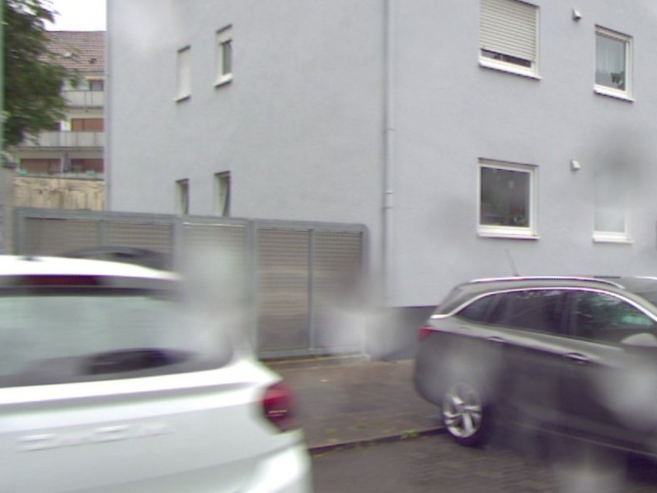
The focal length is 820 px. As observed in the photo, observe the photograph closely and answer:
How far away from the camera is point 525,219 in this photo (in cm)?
1438

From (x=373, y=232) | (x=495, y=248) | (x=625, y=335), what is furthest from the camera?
(x=495, y=248)

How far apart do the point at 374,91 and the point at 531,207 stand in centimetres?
377

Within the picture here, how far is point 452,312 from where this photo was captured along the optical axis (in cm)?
763

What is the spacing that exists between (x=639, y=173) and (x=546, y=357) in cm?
1055

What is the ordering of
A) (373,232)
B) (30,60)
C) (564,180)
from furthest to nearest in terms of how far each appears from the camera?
(564,180) > (373,232) > (30,60)

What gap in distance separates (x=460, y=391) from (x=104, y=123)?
54.7 ft

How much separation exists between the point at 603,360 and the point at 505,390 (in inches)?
40.9

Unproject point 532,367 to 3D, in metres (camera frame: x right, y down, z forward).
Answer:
(1.66, 0.95, 6.47)

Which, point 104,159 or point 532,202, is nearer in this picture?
point 532,202

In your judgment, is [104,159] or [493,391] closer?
[493,391]

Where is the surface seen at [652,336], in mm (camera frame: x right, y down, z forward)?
(2286, 613, 5496)

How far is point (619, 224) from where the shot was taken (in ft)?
51.3

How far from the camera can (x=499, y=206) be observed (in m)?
13.9

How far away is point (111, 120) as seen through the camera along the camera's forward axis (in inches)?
865

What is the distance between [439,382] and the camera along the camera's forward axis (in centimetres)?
751

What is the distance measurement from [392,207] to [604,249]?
524 cm

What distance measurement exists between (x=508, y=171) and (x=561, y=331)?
27.0ft

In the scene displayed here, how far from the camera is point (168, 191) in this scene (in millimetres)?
18732

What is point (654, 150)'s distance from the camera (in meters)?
16.0

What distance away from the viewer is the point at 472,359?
7144mm

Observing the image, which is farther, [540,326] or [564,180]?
[564,180]

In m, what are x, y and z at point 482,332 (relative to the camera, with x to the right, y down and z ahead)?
(1.38, 0.73, 7.13)
